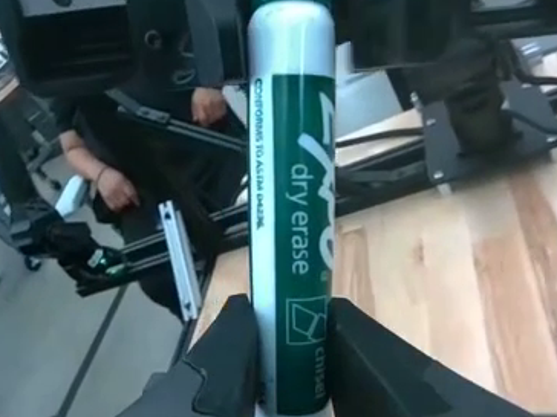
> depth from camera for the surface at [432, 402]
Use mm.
About 63 millimetres
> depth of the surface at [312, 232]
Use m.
About 0.089 metres
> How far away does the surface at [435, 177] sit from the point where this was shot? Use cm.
About 52.1 centimetres
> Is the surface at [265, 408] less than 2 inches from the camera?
No
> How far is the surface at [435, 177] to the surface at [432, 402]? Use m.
About 0.482 metres
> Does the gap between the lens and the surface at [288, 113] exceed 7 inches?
No
